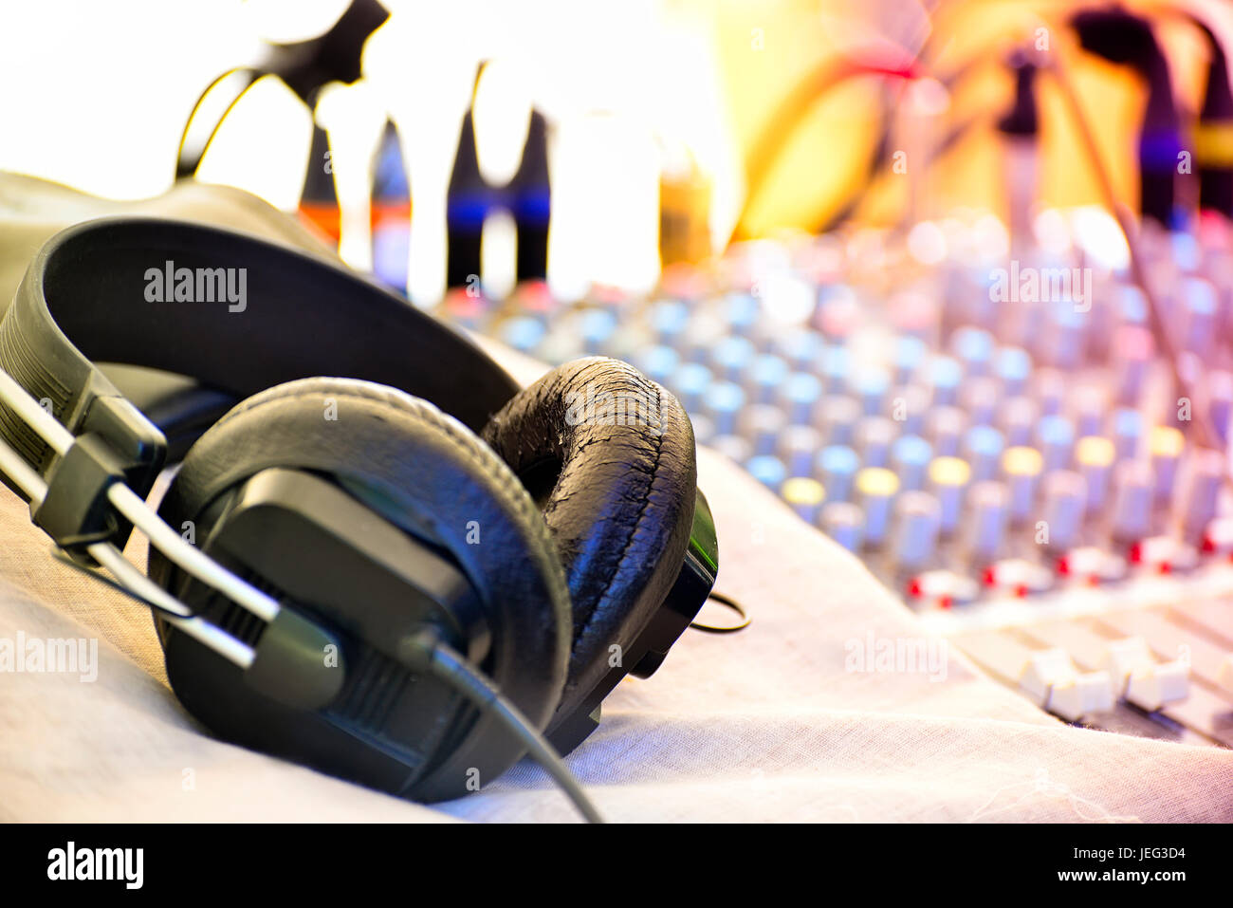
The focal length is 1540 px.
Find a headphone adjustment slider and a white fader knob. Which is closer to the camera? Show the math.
Headphone adjustment slider: pixel (81, 495), depth ~ 30.4 cm
White fader knob: pixel (1065, 685), depth ~ 43.6 cm
Depths: 30.4 < 43.6
Closer: headphone adjustment slider
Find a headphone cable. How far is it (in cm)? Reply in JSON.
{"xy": [493, 705], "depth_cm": 29.5}
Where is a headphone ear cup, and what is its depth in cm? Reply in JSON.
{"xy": [420, 505], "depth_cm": 29.3}
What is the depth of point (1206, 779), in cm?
36.9
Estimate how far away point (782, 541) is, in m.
0.502
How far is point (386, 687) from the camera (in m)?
0.306
